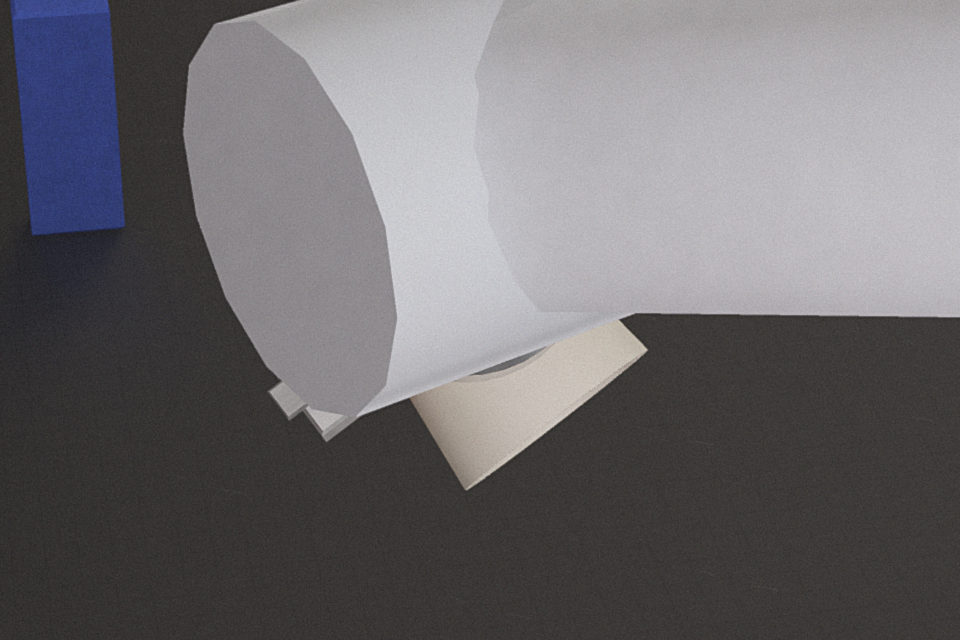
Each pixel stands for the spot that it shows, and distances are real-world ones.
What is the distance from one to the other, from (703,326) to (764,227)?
2.207m

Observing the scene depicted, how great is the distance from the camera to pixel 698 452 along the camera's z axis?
8.125 ft

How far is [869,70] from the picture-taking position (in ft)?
1.428

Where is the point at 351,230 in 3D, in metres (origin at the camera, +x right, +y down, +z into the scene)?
(-0.024, -0.017, 0.497)

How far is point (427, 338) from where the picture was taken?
1.647 ft

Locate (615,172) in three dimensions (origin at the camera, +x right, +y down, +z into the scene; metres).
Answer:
(0.024, -0.026, 0.473)

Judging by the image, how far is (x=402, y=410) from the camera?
2.527 meters

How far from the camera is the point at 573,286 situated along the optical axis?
49.8 cm

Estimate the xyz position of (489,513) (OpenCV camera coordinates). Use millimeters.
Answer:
(8, 172, 2395)

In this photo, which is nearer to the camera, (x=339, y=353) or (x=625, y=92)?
(x=625, y=92)

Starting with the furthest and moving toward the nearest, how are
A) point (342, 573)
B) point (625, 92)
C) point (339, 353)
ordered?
1. point (342, 573)
2. point (339, 353)
3. point (625, 92)

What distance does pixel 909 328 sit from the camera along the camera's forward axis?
2.655 m

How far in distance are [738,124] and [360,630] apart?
1.835m

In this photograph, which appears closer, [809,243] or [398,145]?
[809,243]

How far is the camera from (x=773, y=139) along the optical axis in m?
0.447

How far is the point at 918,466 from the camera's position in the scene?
96.94 inches

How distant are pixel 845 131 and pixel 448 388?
34.0cm

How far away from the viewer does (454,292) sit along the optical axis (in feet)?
1.634

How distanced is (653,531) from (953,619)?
275mm

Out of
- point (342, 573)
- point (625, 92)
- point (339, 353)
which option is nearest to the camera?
point (625, 92)

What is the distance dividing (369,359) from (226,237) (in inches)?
2.14

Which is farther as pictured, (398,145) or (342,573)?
(342,573)

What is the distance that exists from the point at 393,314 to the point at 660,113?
65 millimetres
